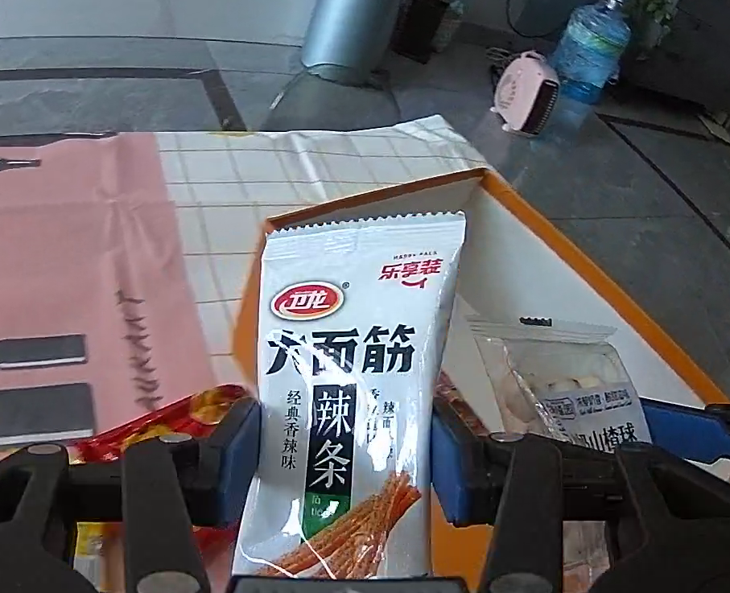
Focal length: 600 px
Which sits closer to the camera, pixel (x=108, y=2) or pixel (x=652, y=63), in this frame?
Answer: Pixel (x=108, y=2)
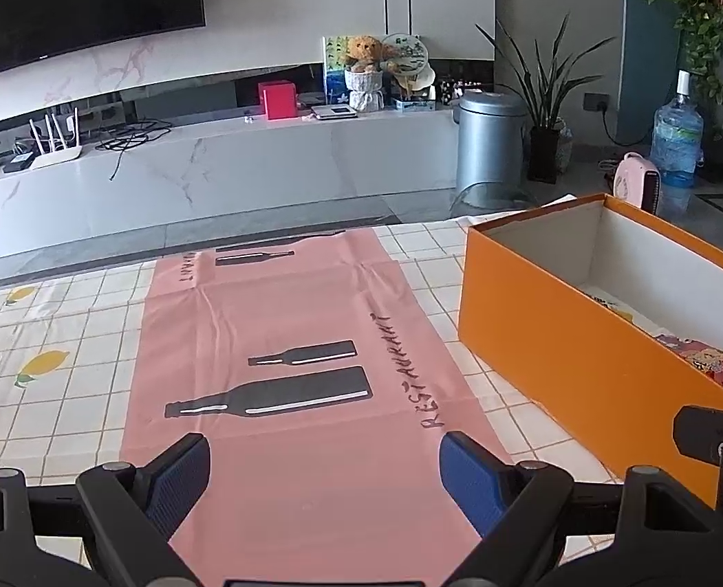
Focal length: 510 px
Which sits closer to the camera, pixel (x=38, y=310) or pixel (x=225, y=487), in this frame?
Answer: Pixel (x=225, y=487)
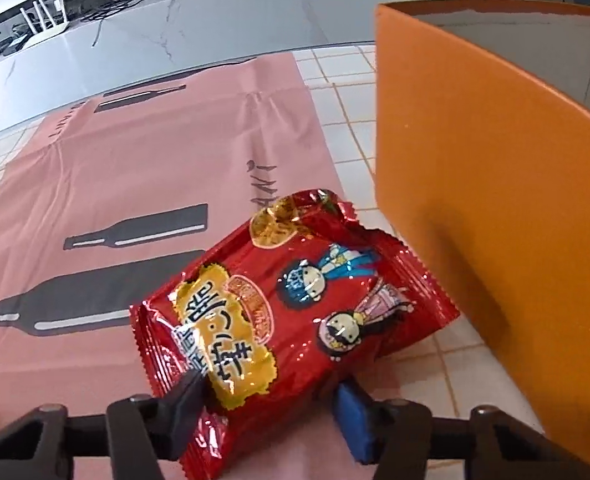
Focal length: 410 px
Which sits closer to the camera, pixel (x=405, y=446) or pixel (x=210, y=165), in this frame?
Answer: Pixel (x=405, y=446)
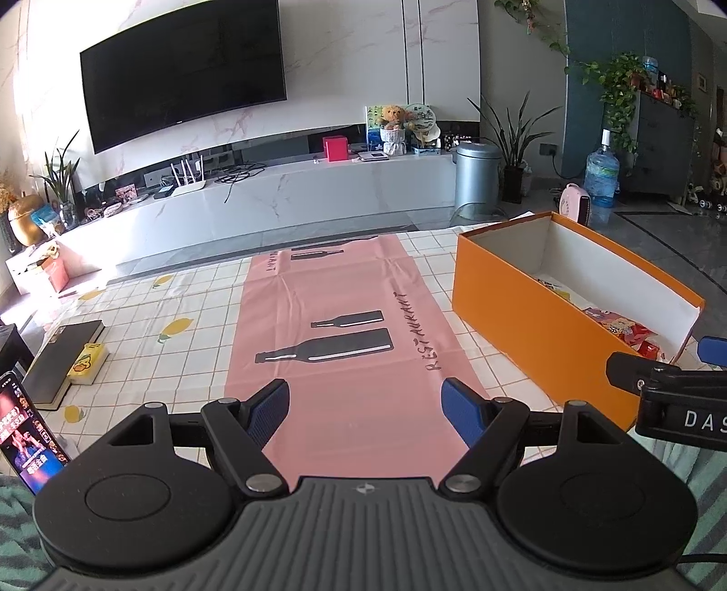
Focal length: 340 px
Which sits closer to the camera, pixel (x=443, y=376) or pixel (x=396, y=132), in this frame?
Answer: Pixel (x=443, y=376)
